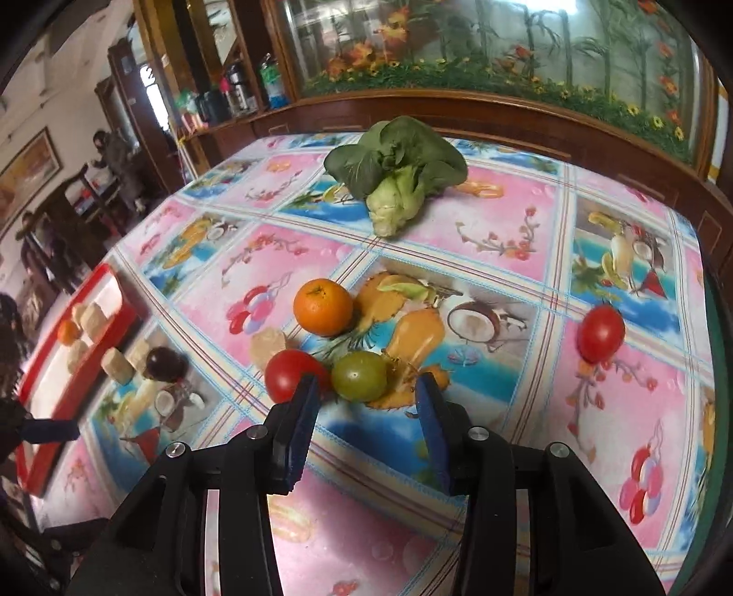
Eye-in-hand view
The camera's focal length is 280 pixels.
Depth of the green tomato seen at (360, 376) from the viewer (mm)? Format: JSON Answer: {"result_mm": 125}
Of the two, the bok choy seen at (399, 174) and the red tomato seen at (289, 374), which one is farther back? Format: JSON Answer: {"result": "bok choy"}
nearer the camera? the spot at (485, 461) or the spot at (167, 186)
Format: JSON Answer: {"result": "spot at (485, 461)"}
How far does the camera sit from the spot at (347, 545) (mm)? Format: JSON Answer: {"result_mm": 92}
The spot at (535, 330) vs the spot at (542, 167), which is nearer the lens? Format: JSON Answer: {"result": "spot at (535, 330)"}
